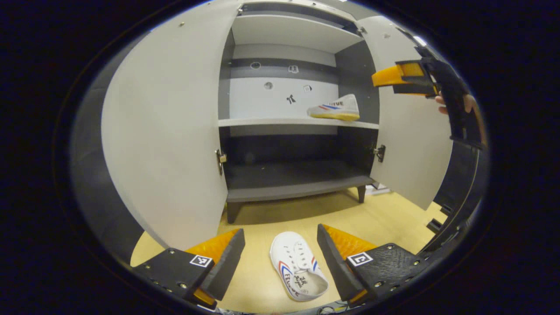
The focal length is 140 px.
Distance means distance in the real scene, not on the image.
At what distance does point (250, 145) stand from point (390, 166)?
525 mm

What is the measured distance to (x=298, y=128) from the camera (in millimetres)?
603

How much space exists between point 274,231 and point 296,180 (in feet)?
0.602

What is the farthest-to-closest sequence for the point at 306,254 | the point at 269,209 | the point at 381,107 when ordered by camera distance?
1. the point at 269,209
2. the point at 381,107
3. the point at 306,254

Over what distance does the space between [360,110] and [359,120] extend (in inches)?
1.79

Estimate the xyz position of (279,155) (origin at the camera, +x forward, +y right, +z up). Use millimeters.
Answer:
(605, -3, 16)

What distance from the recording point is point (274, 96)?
1.739 feet

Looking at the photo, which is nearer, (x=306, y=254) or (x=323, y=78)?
(x=306, y=254)

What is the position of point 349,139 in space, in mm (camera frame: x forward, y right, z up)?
(548, 300, 98)

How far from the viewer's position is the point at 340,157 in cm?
62.2

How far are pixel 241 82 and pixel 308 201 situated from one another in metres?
0.595

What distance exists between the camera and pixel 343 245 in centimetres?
9.1

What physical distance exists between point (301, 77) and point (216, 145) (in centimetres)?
49.8

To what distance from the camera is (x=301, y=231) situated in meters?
0.346

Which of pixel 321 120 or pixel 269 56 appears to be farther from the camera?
pixel 269 56

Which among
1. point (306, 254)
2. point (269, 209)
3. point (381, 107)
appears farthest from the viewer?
point (269, 209)

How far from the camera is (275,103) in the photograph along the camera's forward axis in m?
0.546

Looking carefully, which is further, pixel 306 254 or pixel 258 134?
pixel 258 134

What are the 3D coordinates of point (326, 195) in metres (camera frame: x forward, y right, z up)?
(0.524, 0.187, -0.165)

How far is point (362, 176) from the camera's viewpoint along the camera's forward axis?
1.393 ft

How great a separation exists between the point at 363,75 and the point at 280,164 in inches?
20.58

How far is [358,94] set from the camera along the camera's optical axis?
428 millimetres

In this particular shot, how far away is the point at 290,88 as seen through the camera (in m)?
0.529
